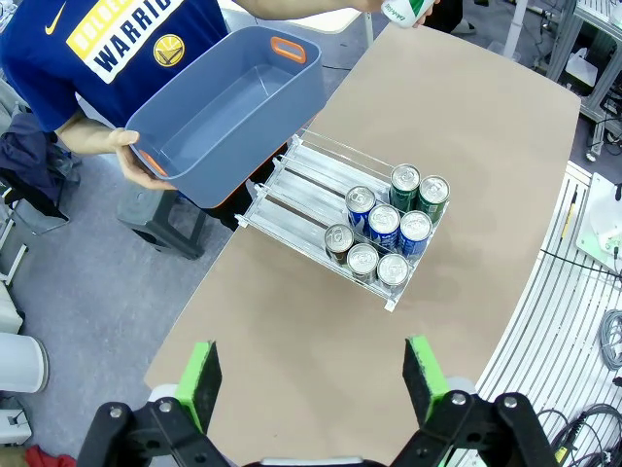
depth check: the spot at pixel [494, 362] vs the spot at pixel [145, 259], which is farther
The spot at pixel [145, 259].
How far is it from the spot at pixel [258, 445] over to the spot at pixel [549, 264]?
About 791 mm.
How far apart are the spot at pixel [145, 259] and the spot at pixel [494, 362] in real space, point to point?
About 1772 mm.
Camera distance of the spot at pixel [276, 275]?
About 718 mm.
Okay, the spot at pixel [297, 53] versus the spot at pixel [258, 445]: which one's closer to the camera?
The spot at pixel [297, 53].
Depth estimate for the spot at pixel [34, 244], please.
About 2051 mm.
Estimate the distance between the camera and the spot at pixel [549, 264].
About 728 mm.
